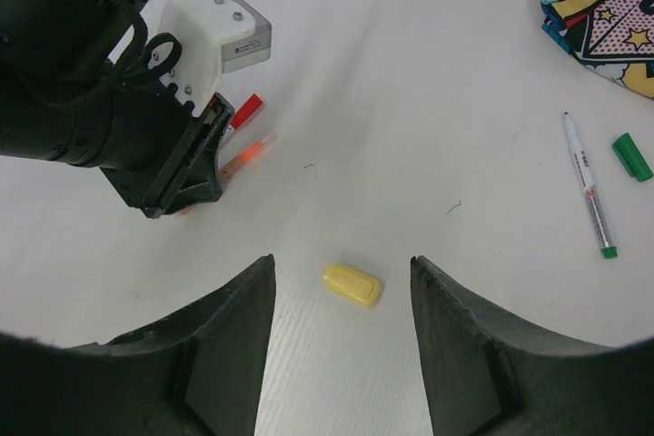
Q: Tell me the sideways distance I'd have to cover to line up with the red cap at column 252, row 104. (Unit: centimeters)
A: Something like 9.0 centimeters to the left.
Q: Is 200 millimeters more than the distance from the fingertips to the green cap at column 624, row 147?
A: no
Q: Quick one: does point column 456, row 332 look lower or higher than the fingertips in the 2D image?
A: In the 2D image, point column 456, row 332 appears lower than the fingertips.
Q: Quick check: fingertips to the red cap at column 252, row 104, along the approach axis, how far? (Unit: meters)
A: About 0.249 meters, forward only.
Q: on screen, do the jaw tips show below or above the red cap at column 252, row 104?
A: The jaw tips appear below the red cap at column 252, row 104 in the image.
